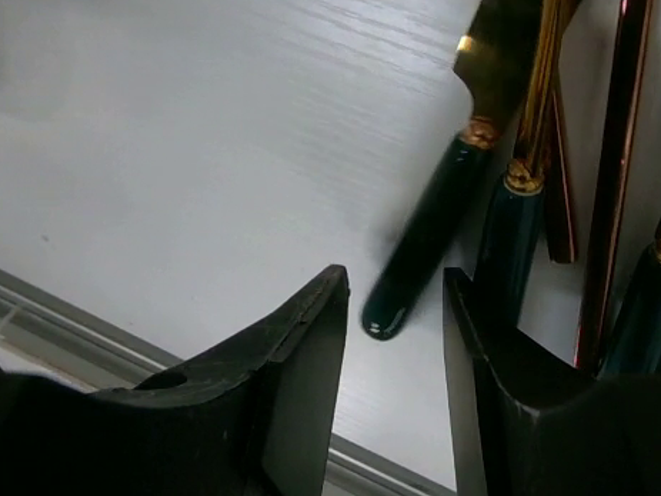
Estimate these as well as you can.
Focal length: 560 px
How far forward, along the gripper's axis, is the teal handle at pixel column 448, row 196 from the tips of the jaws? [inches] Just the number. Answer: 0.3
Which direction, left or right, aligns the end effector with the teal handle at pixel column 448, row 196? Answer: right
